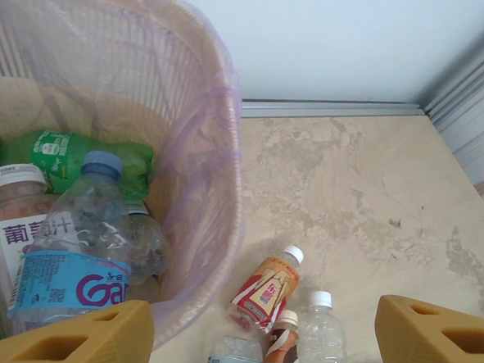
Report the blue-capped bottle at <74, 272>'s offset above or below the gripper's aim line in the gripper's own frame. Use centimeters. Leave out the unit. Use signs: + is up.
-6.6

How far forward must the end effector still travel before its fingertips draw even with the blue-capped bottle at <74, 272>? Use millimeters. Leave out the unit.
95

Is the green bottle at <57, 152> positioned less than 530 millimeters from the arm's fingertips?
yes

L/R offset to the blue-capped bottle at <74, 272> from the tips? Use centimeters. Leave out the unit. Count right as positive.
-12.4

